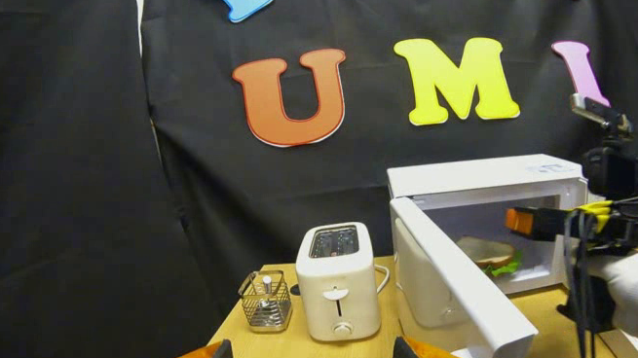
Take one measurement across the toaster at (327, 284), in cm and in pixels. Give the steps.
True span: about 11.7 cm
Edge pixels: (299, 289), (376, 278)
Span in pixels = sqrt((376 - 299)^2 + (289 - 278)^2) = 78 px
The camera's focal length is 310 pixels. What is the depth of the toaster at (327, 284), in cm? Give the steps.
Depth = focal length * true span / span in pixels = 310 * 11.7 / 78 = 46.5 cm
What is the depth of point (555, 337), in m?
0.363
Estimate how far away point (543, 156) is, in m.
0.606
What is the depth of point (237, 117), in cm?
80.2
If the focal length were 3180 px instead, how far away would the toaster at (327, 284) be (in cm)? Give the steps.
Depth = focal length * true span / span in pixels = 3180 * 11.7 / 78 = 477.0 cm
